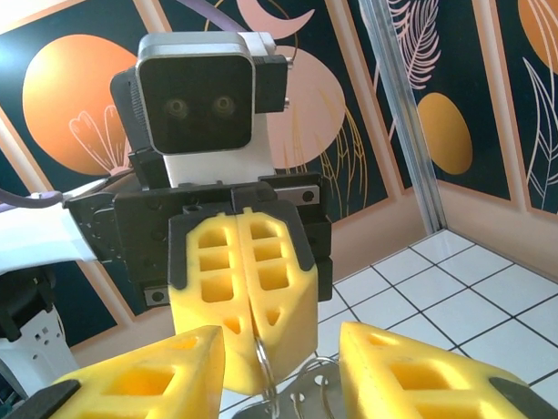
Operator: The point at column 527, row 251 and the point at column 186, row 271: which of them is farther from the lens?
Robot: the point at column 527, row 251
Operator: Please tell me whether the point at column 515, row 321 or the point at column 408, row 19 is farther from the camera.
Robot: the point at column 408, row 19
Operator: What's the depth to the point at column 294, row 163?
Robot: approximately 804 millimeters
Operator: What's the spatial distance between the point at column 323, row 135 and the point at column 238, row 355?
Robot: approximately 736 millimeters
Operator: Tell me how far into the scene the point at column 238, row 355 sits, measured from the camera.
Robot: approximately 103 millimeters
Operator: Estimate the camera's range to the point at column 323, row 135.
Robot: approximately 801 millimeters
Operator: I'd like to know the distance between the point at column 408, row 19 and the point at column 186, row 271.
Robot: approximately 731 millimeters
